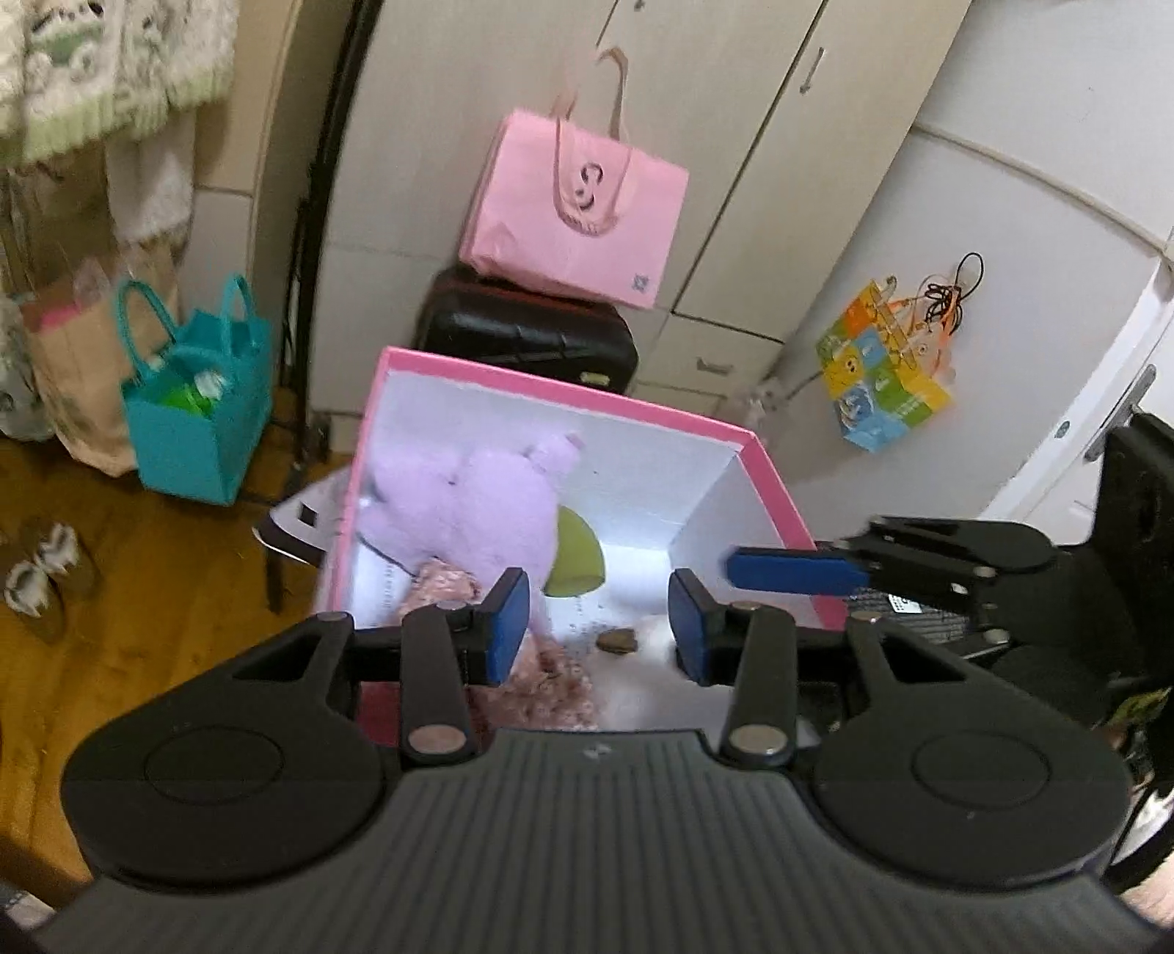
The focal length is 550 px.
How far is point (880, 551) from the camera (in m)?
0.191
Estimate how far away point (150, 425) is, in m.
0.603
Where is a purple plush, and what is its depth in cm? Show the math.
Position in the image: (483, 511)
Edges: (372, 501), (556, 534)
Apparent size = sqrt((556 - 372)**2 + (534 - 501)**2) = 187 px
Actual size ~ 9.4 cm
Depth = focal length * actual size / apparent size = 550 * 9.4 / 187 = 27.6 cm
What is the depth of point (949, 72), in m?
0.799
